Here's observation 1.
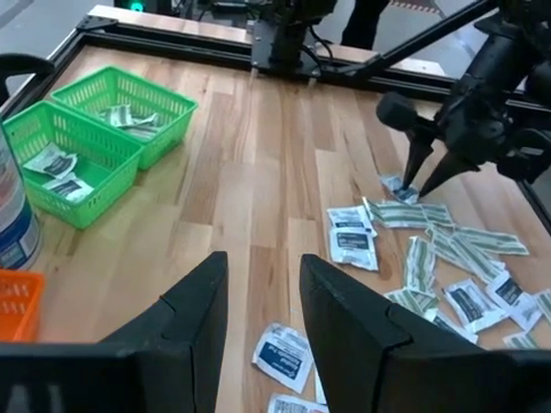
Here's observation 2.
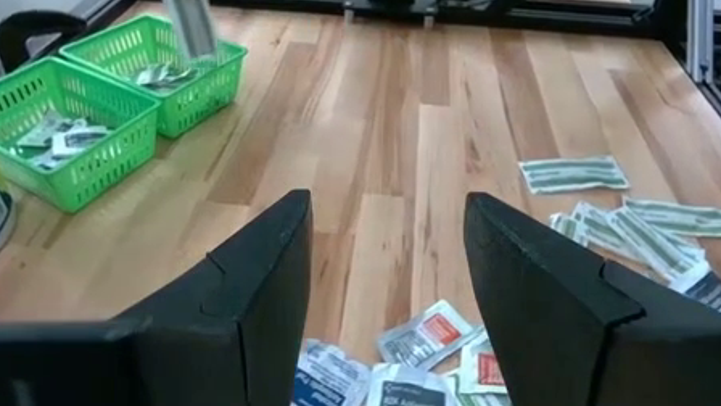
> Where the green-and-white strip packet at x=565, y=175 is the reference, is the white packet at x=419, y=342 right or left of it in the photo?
left
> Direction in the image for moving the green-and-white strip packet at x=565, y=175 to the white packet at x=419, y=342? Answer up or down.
down
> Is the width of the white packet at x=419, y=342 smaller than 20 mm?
no
